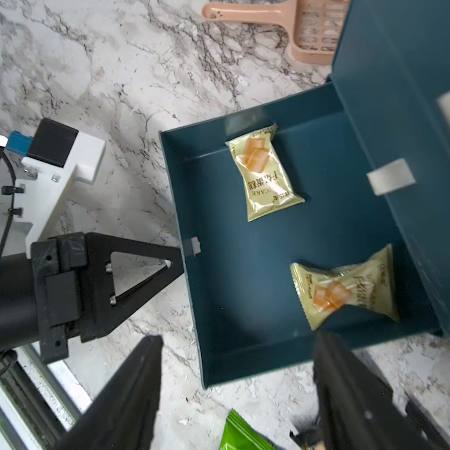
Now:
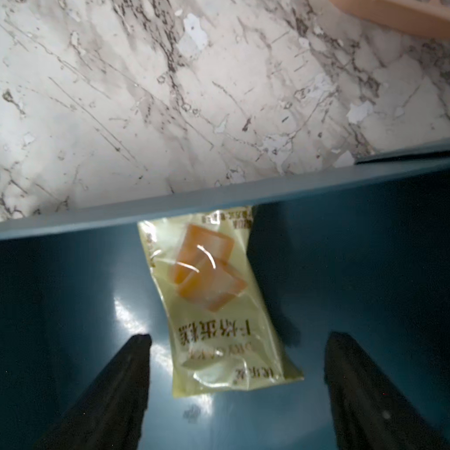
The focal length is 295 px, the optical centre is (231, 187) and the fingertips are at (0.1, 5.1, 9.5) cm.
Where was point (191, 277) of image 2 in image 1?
[251, 159]
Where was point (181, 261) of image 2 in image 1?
[246, 154]
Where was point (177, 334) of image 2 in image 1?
[248, 187]
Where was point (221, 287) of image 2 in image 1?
[262, 158]
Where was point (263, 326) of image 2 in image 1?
[280, 171]
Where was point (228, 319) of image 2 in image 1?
[267, 174]
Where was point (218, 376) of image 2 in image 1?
[266, 201]
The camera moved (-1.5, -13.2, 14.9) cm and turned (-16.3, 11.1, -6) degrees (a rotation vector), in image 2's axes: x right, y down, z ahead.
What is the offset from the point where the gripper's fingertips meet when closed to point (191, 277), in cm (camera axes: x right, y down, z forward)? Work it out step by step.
In image 1: (251, 159)
Lens distortion: small
Without the rotation = (251, 159) rotated by (16.3, -11.1, 6) degrees = (200, 68)
Parallax in y = 68 − 277 = -209 px
Pixels from centre = 68 − 187 = -119 px
Depth = (focal length × move down − pixels from centre × move ahead) / parallax = (295 × (-13.2) − (-119) × 14.9) / (-209) = (-3894 − (-1773.1)) / (-209) = -2120.9 / (-209) = 10.1 cm
Right of the camera ≈ -1.4 cm
Down from the camera ≈ 2.9 cm
Offset = (right, down, depth) − fingertips = (-1.4, 2.9, 10.1) − (0.1, 5.1, 9.5) = (-1.5, -2.2, 0.6) cm
Would closing now pinch that exact spot? maybe
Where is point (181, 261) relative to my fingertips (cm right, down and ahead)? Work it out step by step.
In image 1: (246, 154)
Lens distortion: small
Without the rotation = (246, 154) rotated by (16.3, -11.1, 6) degrees = (196, 62)
Parallax in y = 62 − 261 = -199 px
Pixels from centre = 62 − 187 = -125 px
Depth = (focal length × move down − pixels from centre × move ahead) / parallax = (295 × (-13.2) − (-125) × 14.9) / (-199) = (-3894 − (-1862.5)) / (-199) = -2031.5 / (-199) = 10.2 cm
Right of the camera ≈ -1.7 cm
Down from the camera ≈ 2.4 cm
Offset = (right, down, depth) − fingertips = (-1.7, 2.4, 10.2) − (0.1, 5.1, 9.5) = (-1.8, -2.7, 0.7) cm
Would closing now pinch that exact spot? no
